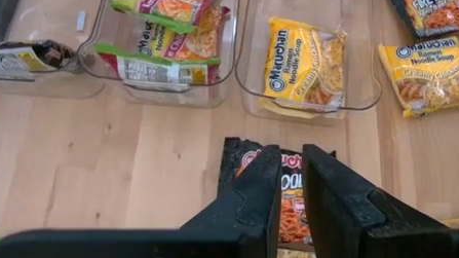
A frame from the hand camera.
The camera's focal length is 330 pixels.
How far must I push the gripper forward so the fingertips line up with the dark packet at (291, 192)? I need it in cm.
About 24.3 cm along the axis.

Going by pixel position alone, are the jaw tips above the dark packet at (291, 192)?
Yes.

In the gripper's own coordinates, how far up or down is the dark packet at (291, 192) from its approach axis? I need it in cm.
It's 18.2 cm down in the gripper's frame.

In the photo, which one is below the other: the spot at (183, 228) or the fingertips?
In the photo, the spot at (183, 228) is below the fingertips.

